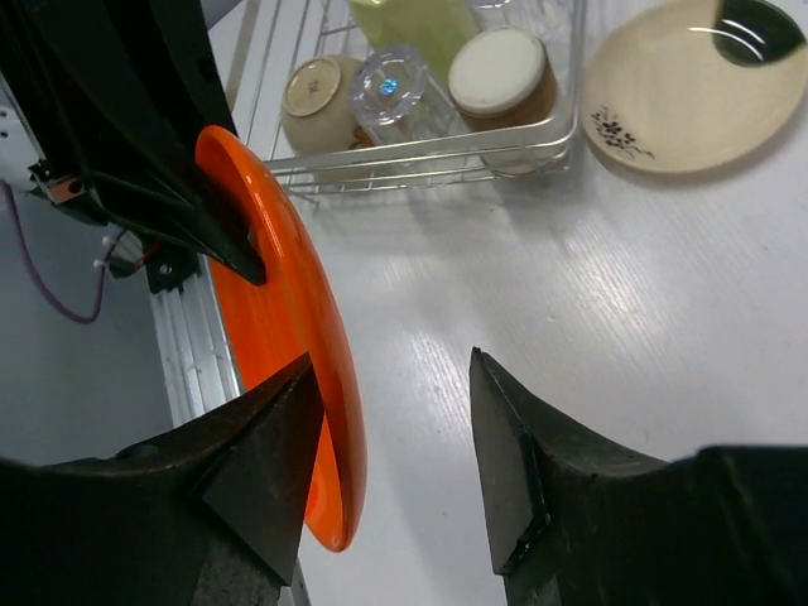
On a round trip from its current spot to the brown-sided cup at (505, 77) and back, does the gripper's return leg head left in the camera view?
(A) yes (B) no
A
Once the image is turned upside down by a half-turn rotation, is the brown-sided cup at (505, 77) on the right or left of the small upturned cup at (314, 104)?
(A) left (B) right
A
